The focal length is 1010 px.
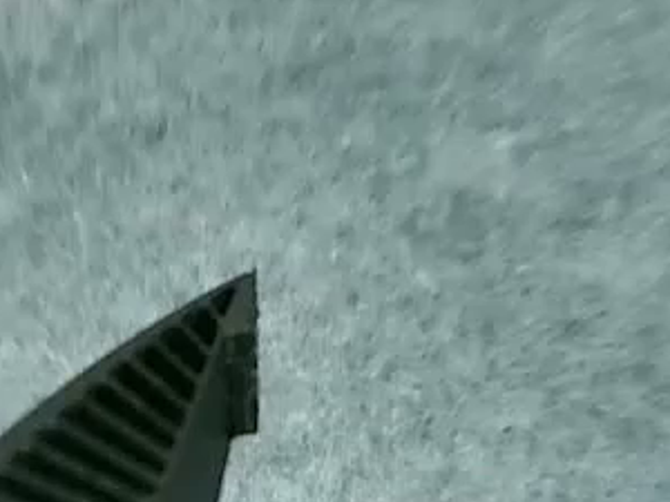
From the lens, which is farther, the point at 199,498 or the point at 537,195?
the point at 537,195

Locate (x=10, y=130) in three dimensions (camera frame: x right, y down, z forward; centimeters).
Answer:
(-6.8, -2.5, 20.8)

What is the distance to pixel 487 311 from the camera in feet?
0.664

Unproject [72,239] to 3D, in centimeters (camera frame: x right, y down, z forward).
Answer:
(-5.5, -0.2, 20.9)

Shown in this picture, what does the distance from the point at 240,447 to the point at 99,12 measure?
0.094 metres

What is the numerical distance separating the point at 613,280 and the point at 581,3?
54 millimetres

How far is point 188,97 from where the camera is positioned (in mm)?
204

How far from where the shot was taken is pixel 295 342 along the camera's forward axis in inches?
8.13

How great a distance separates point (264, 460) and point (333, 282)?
0.039m

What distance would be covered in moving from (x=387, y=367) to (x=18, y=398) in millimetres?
77

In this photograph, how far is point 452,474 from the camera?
20.6cm

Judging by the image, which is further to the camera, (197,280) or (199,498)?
(197,280)

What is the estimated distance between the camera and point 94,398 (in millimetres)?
104

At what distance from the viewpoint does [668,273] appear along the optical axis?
19.8 centimetres

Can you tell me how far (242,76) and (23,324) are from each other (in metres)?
0.069

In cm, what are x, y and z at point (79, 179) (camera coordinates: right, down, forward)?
(-5.3, -1.5, 20.8)

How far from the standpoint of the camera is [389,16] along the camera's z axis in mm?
199

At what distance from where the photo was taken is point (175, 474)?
98 mm

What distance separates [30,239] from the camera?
0.690 ft

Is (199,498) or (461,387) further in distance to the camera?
(461,387)

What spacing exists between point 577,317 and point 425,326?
30 mm
